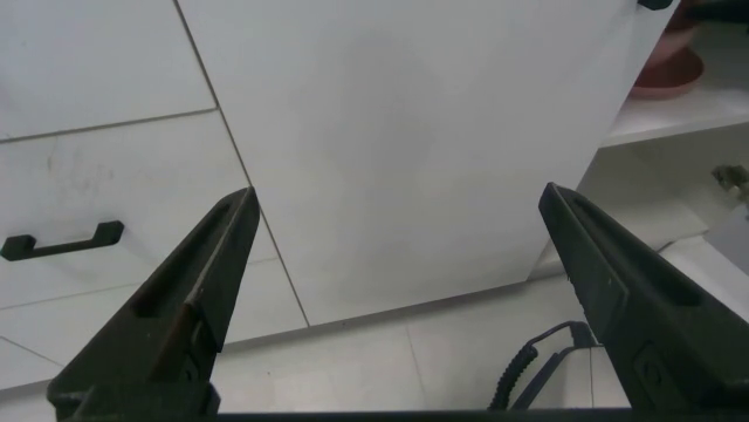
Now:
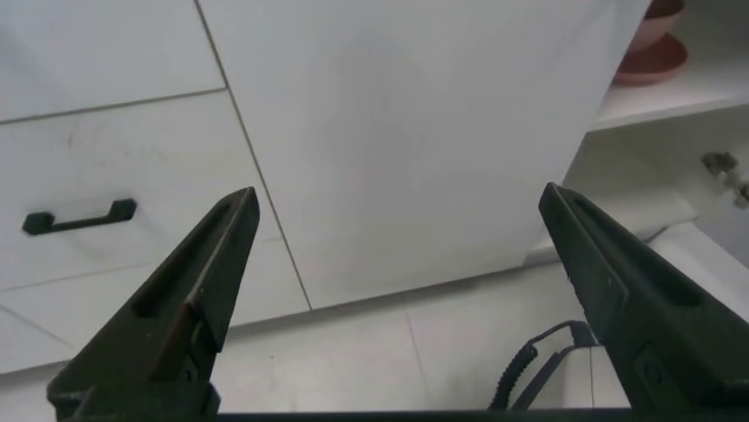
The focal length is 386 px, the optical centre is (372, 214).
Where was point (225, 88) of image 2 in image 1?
[215, 108]
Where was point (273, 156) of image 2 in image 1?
[268, 177]
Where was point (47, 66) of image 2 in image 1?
[19, 86]
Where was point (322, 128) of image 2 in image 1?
[320, 149]
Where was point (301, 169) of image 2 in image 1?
[298, 190]
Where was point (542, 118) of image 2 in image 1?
[553, 137]
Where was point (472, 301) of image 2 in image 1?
[474, 316]
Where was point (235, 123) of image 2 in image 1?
[227, 145]
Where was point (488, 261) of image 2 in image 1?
[492, 277]
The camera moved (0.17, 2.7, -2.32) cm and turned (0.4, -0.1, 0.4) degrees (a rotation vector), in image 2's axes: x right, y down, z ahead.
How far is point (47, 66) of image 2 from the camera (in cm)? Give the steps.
Match in image 1: (19, 86)
Lens distortion: small
Without the rotation = (19, 86) rotated by (-0.4, 0.1, -0.4) degrees = (20, 92)
Shift in x = 20 - 47 = -27 px
Pixels from centre = 20 - 372 = -352 px
Depth = (focal length * move right - pixels from centre * move ahead) / shift = (386 * 0.17 - (-352) * (-2.32)) / (-27) = (65.62 - 816.64) / (-27) = -751.02 / (-27) = 27.8 cm
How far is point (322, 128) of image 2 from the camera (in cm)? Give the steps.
Match in image 1: (320, 149)
Lens distortion: small
Without the rotation = (320, 149) rotated by (-0.4, 0.1, -0.4) degrees = (320, 152)
Shift in y = 152 - 128 = 24 px
Pixels from centre = 152 - 214 = -62 px
Depth = (focal length * move down - pixels from centre * move ahead) / shift = (386 * 2.7 - (-62) * (-2.32)) / 24 = (1042.2 - 143.84) / 24 = 898.36 / 24 = 37.4 cm
